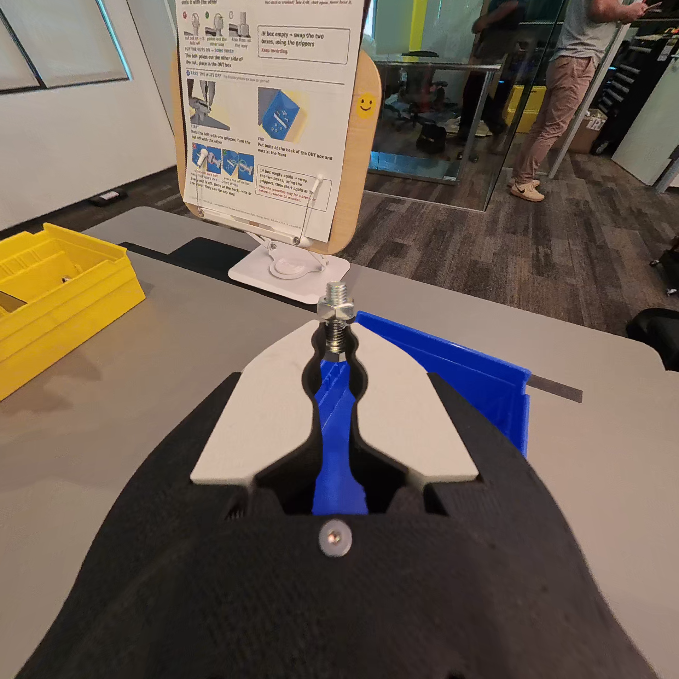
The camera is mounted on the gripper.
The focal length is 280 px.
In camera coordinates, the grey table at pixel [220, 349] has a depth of 46.3 centimetres.
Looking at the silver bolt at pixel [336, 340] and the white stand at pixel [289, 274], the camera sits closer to the silver bolt.
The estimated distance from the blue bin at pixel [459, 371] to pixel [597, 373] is 26.4 centimetres.
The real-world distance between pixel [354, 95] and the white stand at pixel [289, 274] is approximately 31.8 centimetres.
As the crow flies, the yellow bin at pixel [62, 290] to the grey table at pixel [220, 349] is 22.8 centimetres.
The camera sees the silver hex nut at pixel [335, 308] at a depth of 12.7 centimetres.
